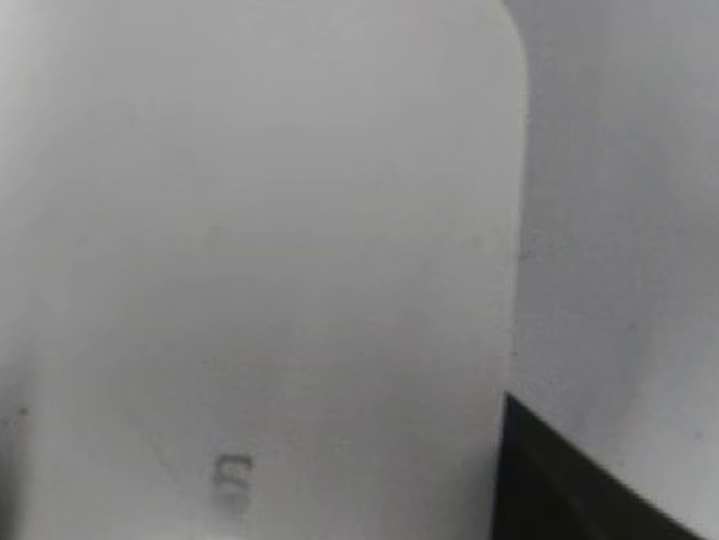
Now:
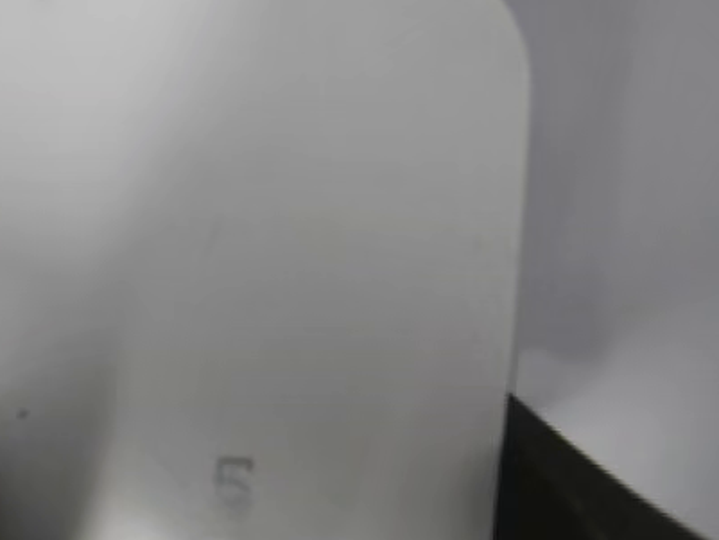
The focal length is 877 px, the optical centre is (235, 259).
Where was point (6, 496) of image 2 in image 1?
moved
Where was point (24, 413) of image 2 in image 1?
moved
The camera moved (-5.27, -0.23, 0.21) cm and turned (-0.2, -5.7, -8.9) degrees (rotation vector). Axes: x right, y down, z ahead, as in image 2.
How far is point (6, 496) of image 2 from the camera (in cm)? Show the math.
In image 1: it moved, so can't triangulate
Depth by eye: about 10.1 cm
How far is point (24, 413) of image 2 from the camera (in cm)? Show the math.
In image 1: it moved, so can't triangulate
Depth by eye: about 10.0 cm
